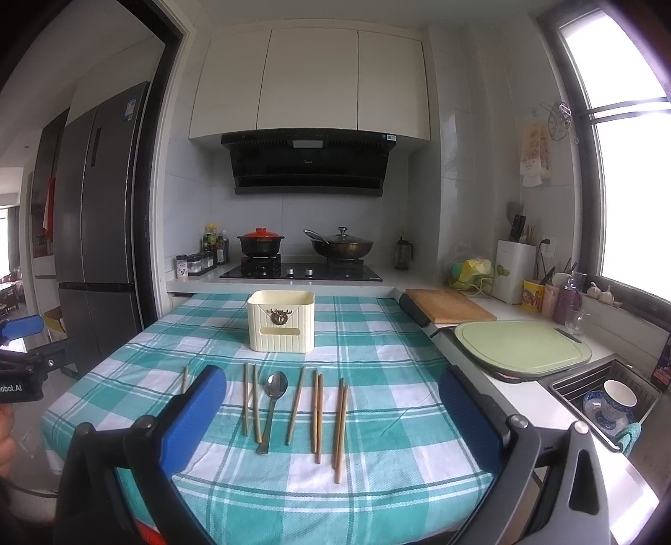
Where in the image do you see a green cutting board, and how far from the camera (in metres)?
(520, 348), 0.463 metres

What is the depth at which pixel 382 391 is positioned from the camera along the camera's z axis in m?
0.471

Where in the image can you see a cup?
(617, 398)

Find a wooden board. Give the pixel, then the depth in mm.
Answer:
[449, 306], 746 mm

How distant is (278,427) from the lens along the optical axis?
0.367m

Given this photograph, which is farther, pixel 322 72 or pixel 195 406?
pixel 322 72

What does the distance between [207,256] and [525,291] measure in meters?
1.519

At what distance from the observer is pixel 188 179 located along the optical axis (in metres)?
1.137

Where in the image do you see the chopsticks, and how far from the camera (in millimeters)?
[319, 413], 404 millimeters

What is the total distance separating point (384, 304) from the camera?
101.0 cm

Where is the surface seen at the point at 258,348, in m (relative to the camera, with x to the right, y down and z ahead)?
(-0.180, 0.144, 0.610)

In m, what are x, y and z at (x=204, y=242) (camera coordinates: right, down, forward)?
(-0.754, -0.282, 1.385)

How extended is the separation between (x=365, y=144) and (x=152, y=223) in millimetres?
1091

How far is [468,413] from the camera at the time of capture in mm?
79

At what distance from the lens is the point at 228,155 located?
55.77 inches

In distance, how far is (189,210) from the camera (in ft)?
3.939

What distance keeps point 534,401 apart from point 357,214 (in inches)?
55.95

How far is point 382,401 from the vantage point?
441 mm

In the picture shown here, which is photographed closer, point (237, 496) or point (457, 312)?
point (237, 496)

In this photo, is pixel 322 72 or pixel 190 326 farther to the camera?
pixel 322 72

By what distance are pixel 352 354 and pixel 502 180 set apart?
39.07 inches
